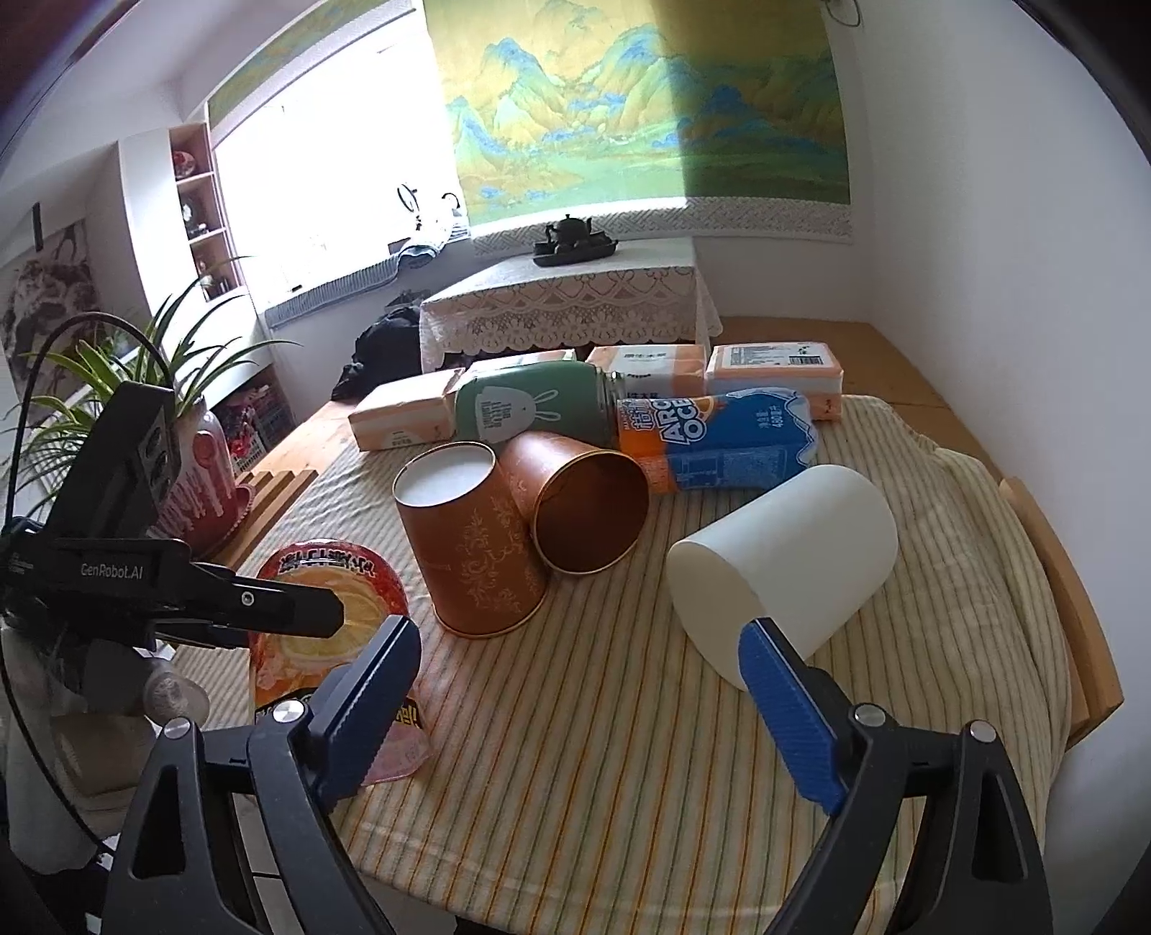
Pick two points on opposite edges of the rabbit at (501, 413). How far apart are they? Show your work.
Real size: about 5.4 cm
Edges: (475, 415), (550, 411)
Apparent size = sqrt((550 - 475)^2 + (415 - 411)^2) = 75 px
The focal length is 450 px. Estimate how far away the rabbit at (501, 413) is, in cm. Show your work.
Distance from the camera = focal length * real size / apparent size = 450 * 5.4 / 75 = 32.4 cm
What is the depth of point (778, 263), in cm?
136.2
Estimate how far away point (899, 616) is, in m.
0.19
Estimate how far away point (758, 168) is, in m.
1.14
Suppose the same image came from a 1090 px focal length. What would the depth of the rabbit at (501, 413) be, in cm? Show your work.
Distance from the camera = focal length * real size / apparent size = 1090 * 5.4 / 75 = 78.5 cm
